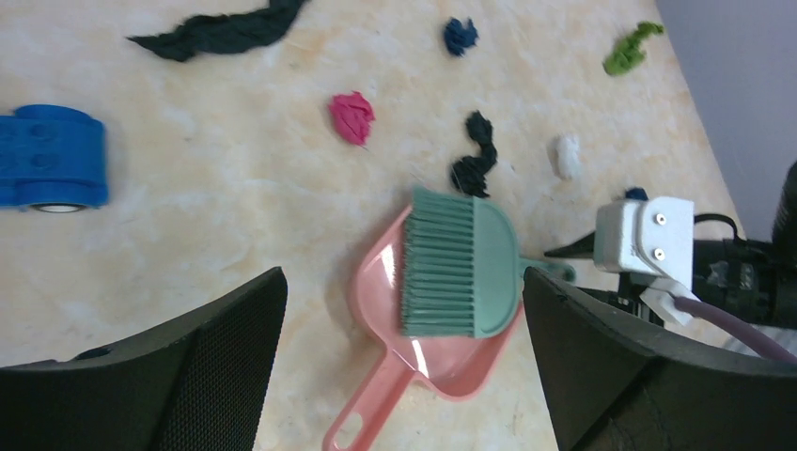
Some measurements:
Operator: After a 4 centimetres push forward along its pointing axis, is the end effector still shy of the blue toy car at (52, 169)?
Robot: yes
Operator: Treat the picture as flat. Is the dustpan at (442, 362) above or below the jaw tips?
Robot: below
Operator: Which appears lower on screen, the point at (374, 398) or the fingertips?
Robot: the point at (374, 398)
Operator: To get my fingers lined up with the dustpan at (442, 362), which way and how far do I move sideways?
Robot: 3.0 centimetres to the right
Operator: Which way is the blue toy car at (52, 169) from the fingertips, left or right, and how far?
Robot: 18.7 centimetres to the left
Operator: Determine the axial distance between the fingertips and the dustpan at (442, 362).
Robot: ~4.8 centimetres
